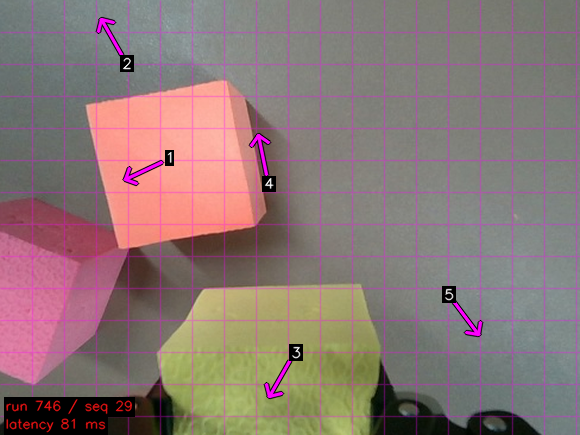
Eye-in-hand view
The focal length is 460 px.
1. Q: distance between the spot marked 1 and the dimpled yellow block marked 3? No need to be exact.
approx 0.11 m
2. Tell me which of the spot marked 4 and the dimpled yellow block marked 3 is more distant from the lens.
The spot marked 4, by depth.
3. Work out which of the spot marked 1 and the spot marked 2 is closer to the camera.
It's the spot marked 1.
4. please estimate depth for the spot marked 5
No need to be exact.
Its depth is about 0.26 m.
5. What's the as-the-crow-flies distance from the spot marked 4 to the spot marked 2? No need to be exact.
Looks like 0.10 m.
